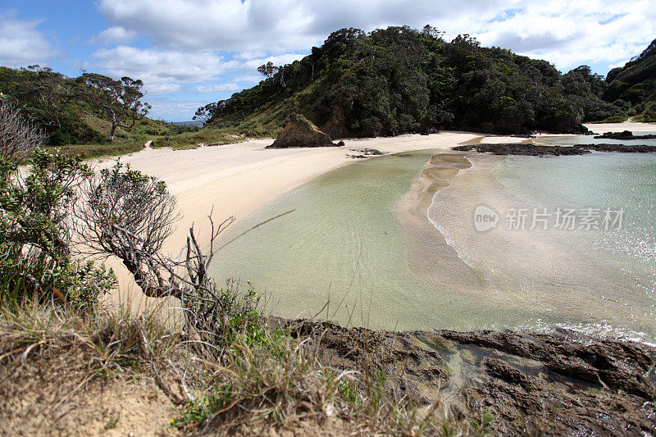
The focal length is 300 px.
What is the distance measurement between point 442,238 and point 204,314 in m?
6.17

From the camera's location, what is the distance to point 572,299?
16.6 feet

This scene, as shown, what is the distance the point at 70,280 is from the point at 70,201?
1.26 metres

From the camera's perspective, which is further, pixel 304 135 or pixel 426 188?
pixel 304 135

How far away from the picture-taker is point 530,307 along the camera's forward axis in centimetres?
497

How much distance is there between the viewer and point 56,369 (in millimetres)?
1867

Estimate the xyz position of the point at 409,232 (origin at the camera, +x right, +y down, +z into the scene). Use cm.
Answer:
(224, 38, 812)

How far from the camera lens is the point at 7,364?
1.78 m

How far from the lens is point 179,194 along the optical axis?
11.3 meters

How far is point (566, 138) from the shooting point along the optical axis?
1335 inches

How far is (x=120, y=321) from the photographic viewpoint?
2225 millimetres

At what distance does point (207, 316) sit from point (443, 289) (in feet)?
13.6

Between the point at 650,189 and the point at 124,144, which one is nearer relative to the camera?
the point at 650,189

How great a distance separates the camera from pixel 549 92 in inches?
1580

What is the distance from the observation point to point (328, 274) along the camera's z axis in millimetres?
6203

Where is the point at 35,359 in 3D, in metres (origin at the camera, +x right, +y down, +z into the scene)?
(-1.83, 0.88, 1.86)

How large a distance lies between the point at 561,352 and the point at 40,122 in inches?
1300

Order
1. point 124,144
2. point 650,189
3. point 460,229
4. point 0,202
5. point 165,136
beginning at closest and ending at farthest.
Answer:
point 0,202
point 460,229
point 650,189
point 124,144
point 165,136

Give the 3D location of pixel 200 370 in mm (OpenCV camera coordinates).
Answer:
(-998, 1194, 2320)

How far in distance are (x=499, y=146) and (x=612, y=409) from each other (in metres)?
27.4

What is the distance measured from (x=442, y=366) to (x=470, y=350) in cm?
58

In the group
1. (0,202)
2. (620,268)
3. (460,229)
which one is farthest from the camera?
(460,229)

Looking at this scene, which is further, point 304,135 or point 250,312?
point 304,135
